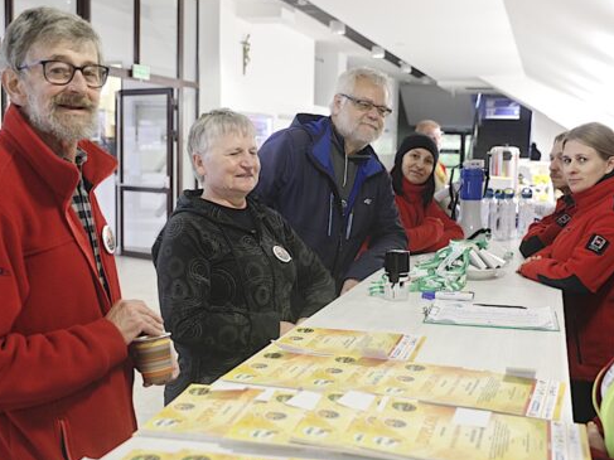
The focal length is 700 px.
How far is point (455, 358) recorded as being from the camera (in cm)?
160

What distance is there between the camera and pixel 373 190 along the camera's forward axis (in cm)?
288

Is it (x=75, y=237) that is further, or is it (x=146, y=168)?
(x=146, y=168)

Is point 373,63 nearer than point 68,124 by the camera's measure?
No

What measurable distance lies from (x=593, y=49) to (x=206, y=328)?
6.14 metres

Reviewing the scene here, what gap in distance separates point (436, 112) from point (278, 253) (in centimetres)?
1878

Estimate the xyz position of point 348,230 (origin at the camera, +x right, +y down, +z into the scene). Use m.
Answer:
(0.17, 0.00, 2.81)

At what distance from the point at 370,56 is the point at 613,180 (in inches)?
463

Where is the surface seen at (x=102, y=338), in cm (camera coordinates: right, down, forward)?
(-42, 22, 145)

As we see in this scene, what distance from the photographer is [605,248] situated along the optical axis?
2368mm

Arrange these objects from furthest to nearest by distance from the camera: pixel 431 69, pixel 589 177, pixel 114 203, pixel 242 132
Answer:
pixel 431 69
pixel 114 203
pixel 589 177
pixel 242 132

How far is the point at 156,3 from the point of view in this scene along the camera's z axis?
8.38 meters

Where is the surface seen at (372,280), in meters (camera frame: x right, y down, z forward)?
(0.25, 0.19, 2.61)

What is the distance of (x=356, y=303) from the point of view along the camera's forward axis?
223 centimetres

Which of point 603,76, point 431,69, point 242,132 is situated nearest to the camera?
point 242,132

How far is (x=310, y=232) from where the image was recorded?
2724 mm

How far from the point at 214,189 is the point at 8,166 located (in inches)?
30.1

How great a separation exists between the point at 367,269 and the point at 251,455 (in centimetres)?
171

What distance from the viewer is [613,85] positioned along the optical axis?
26.2 ft

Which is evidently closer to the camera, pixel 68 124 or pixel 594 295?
pixel 68 124

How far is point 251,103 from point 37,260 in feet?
28.4

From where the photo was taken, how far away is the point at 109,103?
912 centimetres

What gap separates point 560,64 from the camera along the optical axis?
9374mm
